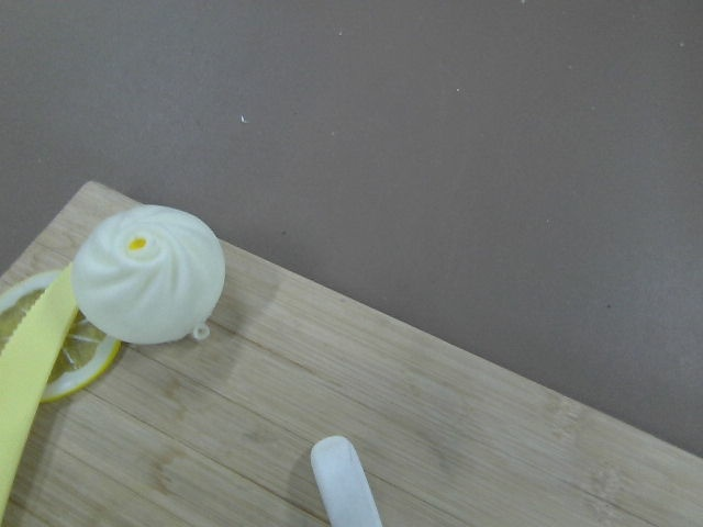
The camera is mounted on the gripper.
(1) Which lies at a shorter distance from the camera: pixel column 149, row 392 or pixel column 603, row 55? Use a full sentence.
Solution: Out of pixel column 149, row 392 and pixel column 603, row 55, closest to the camera is pixel column 149, row 392.
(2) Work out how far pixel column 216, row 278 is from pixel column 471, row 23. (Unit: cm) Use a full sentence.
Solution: The real-world distance between pixel column 216, row 278 and pixel column 471, row 23 is approximately 26 cm.
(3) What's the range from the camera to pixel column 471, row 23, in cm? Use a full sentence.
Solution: Seen from the camera, pixel column 471, row 23 lies at a depth of 34 cm.
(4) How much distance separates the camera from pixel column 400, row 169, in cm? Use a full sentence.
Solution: Pixel column 400, row 169 appears at a camera distance of 28 cm.
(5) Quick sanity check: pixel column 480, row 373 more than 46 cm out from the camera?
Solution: no
